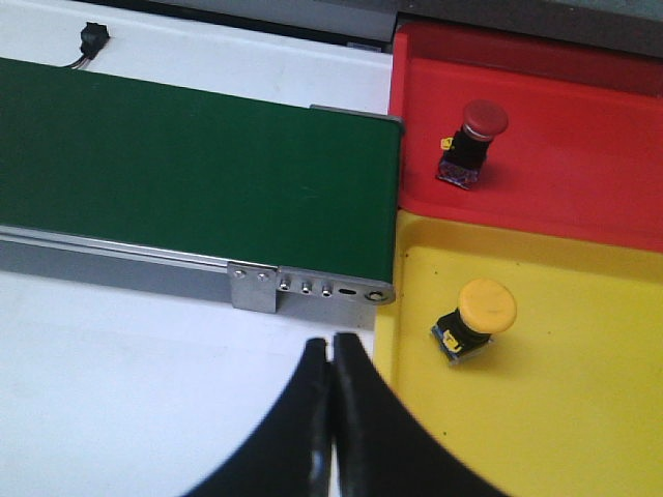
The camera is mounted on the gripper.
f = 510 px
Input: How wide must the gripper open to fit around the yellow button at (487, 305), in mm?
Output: 36 mm
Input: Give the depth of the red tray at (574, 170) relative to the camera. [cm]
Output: 49.5 cm
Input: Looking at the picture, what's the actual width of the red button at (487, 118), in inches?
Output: 1.4 in
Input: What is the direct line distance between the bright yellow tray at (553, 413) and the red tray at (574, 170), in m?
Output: 0.241 m
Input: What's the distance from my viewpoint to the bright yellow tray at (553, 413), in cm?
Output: 36.8 cm
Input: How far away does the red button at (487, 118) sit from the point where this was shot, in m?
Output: 0.413 m
